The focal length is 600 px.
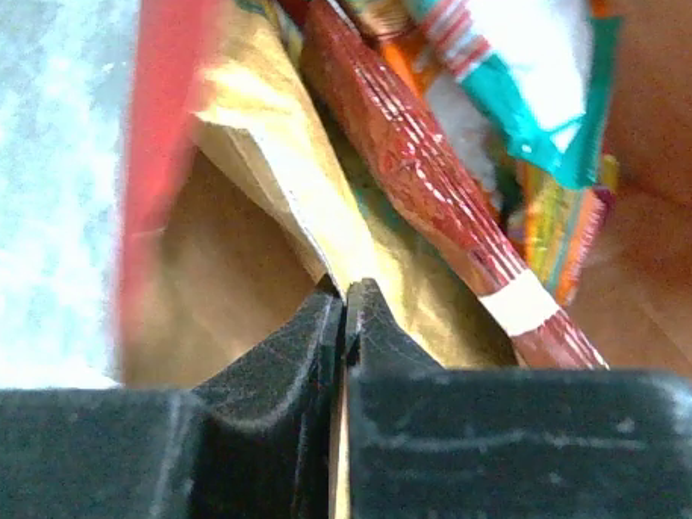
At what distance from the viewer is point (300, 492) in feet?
0.190

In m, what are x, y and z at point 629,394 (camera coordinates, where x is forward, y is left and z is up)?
(0.034, -0.016, -0.008)

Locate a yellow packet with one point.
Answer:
(274,144)

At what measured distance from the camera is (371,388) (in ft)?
0.114

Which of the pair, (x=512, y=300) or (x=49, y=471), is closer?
(x=49, y=471)

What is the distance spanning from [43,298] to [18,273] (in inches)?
0.53

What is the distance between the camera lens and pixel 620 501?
0.031m

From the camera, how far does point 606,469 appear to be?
0.031 metres

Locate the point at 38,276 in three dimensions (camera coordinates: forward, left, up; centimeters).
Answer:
(23.9, 12.1, -0.6)

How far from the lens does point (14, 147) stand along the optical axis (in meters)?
0.231

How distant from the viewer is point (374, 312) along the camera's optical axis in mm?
114

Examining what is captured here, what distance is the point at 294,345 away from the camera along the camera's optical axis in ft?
0.322

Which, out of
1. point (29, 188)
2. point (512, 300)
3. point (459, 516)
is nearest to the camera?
point (459, 516)

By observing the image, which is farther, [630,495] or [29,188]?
[29,188]

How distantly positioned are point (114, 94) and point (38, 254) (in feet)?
0.237

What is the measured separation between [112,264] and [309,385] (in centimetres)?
19.7

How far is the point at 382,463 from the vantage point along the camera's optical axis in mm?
32

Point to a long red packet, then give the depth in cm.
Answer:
[438,189], 16.4 cm
